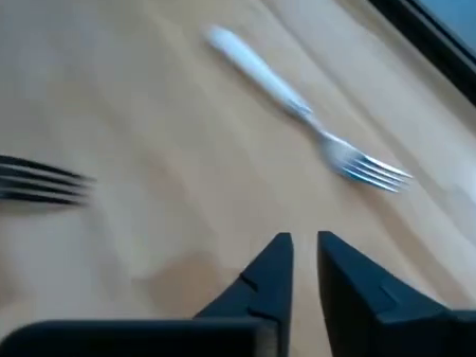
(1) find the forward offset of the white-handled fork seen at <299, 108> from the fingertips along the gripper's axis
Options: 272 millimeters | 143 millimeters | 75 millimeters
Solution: 143 millimeters
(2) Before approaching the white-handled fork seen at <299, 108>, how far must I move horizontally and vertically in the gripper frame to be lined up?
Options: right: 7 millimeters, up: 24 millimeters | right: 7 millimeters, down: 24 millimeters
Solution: right: 7 millimeters, up: 24 millimeters
